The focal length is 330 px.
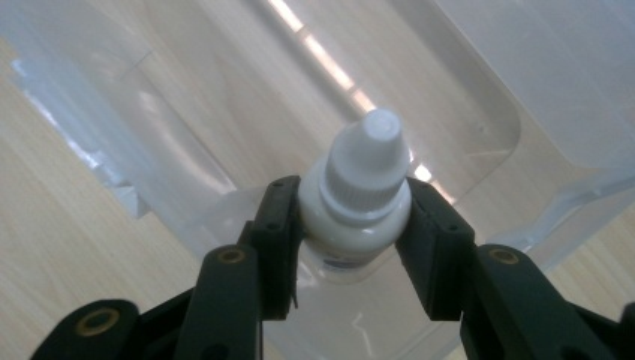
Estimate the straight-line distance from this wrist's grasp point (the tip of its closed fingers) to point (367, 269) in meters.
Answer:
0.128

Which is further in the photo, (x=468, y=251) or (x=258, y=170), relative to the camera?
(x=258, y=170)

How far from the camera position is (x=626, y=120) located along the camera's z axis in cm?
21.9

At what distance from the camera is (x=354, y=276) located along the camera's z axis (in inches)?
8.85

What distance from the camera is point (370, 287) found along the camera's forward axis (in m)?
0.225

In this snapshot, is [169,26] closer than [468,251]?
No

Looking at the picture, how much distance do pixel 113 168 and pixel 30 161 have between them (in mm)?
157

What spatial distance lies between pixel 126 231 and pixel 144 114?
0.082 meters

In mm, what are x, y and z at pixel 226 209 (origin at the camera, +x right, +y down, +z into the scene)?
(-62, 20, 224)

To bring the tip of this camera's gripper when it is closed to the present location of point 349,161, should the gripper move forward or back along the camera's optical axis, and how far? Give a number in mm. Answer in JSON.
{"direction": "back", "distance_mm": 40}

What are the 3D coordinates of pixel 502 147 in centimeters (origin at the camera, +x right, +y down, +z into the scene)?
(12.6, -2.2, 22.0)

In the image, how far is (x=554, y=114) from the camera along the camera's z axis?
21.9 cm

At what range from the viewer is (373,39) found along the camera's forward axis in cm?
21.8

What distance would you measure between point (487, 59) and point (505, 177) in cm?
8.1

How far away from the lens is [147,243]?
0.226 meters

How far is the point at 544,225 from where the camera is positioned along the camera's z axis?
22.2cm

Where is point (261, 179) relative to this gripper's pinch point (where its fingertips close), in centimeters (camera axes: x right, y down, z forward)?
(-4.7, -0.7, 11.1)

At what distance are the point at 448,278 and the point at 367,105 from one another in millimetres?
162

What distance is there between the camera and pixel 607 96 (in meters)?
0.218

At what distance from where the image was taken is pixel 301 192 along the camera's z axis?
0.301 feet

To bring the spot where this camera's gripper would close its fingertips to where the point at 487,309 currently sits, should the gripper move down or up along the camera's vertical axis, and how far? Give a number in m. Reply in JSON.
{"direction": "down", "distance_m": 0.018}

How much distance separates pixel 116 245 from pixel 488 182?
26.2 centimetres

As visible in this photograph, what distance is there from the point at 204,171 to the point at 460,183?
0.175m

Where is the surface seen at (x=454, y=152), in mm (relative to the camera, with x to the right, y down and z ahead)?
(93, -19, 221)
